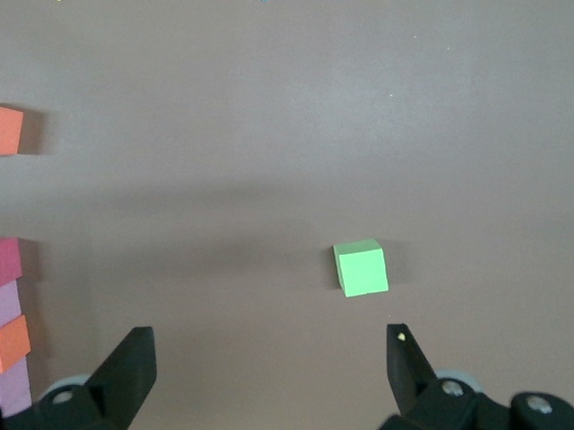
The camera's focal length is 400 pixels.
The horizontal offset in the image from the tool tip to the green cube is 9.7 centimeters right.
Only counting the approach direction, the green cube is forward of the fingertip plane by 35.6 centimeters.
